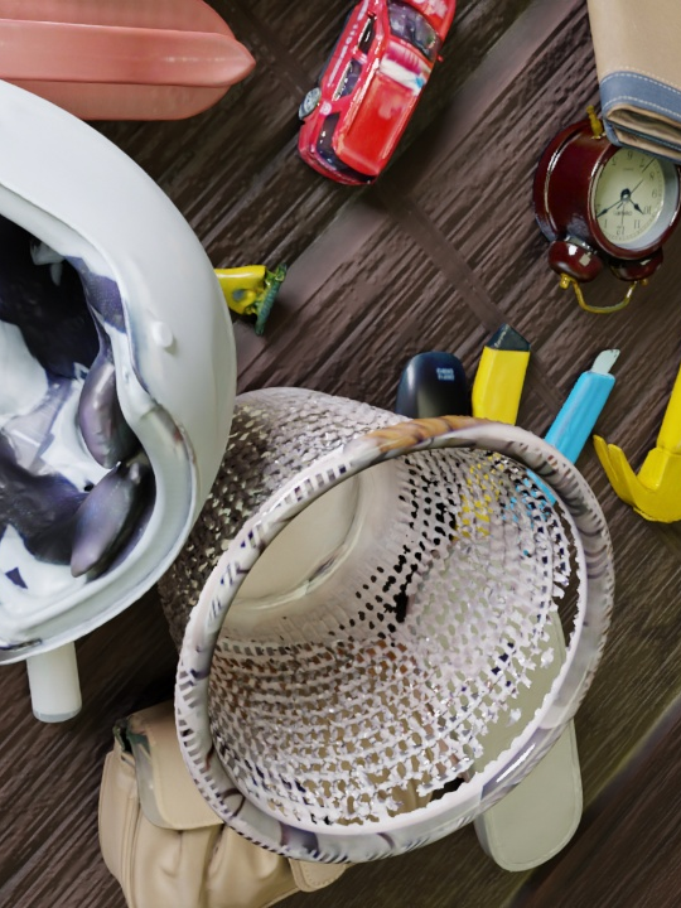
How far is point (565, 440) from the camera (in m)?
0.761
